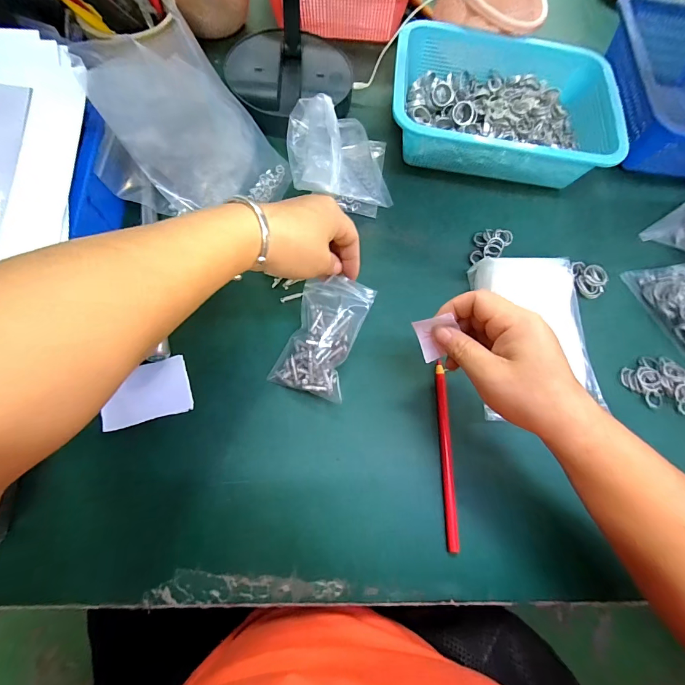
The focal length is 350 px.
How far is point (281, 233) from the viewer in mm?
237

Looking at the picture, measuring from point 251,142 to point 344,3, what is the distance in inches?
9.80

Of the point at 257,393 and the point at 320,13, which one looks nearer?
the point at 257,393

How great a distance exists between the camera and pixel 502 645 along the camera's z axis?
0.328 m

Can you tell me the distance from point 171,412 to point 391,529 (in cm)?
22.3

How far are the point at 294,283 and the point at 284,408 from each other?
0.433ft

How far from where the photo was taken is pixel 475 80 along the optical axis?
0.468 meters

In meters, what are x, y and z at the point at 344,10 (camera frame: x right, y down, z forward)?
(0.003, -0.432, 0.455)

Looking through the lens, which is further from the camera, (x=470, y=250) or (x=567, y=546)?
(x=470, y=250)

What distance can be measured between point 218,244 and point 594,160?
0.433 m

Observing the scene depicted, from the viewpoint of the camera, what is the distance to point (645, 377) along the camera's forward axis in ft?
1.190

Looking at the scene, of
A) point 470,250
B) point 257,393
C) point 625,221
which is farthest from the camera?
point 625,221

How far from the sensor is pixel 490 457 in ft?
1.103

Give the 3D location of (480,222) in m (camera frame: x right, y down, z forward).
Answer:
(0.171, -0.148, 0.434)

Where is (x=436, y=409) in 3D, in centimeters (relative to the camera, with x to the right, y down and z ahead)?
(9.2, 6.5, 34.3)

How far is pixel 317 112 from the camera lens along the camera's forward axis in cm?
37.5

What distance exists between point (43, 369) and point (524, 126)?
0.520 metres

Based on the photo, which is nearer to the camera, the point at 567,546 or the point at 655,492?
the point at 655,492

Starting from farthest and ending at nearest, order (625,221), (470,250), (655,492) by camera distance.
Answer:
(625,221) → (470,250) → (655,492)

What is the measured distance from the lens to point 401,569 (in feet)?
0.961

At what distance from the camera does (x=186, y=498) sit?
0.983 feet

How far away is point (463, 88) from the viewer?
18.36 inches

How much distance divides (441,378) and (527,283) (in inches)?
5.28
